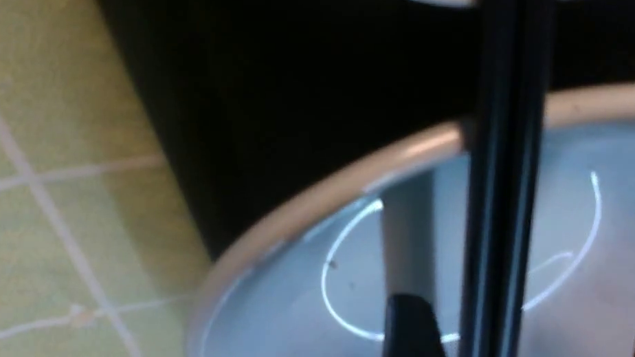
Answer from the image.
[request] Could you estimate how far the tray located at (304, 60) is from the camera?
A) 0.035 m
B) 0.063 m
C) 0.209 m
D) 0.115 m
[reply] D) 0.115 m
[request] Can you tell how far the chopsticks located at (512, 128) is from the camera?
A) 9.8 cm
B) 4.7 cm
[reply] A) 9.8 cm
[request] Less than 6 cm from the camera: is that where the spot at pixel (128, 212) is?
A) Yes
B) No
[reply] B) No
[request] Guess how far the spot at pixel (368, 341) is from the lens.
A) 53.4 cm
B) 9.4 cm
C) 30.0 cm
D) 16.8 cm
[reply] D) 16.8 cm
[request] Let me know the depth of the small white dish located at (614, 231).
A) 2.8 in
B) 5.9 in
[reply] B) 5.9 in
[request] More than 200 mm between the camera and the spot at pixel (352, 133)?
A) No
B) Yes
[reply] A) No
